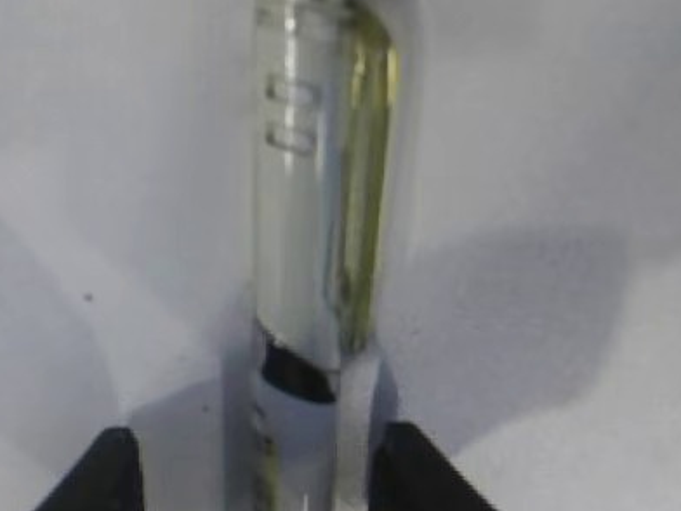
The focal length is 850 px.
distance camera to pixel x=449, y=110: 103 millimetres
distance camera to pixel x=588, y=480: 125 millimetres
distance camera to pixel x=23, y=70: 97 millimetres
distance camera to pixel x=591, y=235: 110 millimetres
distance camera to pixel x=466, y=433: 121 millimetres
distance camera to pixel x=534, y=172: 106 millimetres
